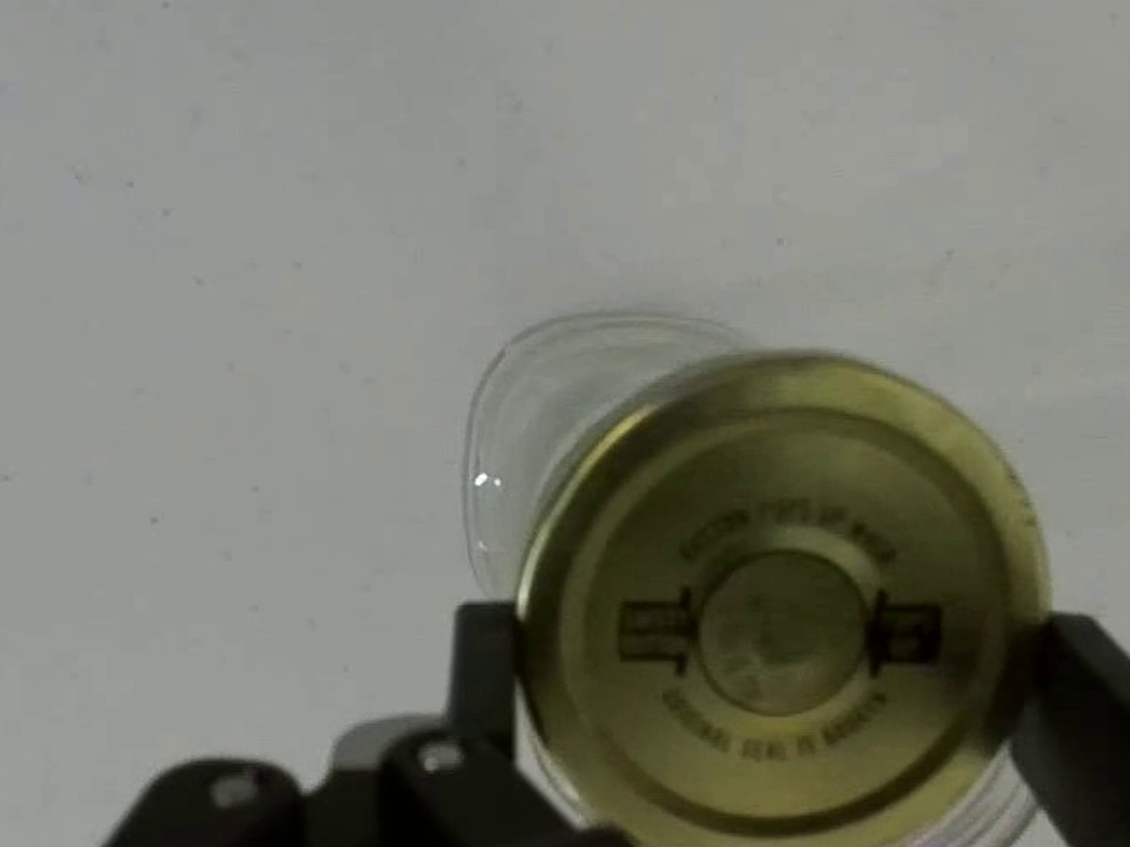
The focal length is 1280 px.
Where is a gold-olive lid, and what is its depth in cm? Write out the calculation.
Position in the image: (786, 550)
Endpoints: (532, 536), (1023, 690)
Span in pixels = √((1023 − 532)² + (690 − 536)²) = 515 px
Actual span ≈ 6.5 cm
Depth = focal length × actual span / span in pixels = 1280 × 6.5 / 515 = 16.2 cm
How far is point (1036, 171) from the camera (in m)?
0.33
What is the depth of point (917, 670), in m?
0.16
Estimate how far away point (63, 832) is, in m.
0.34
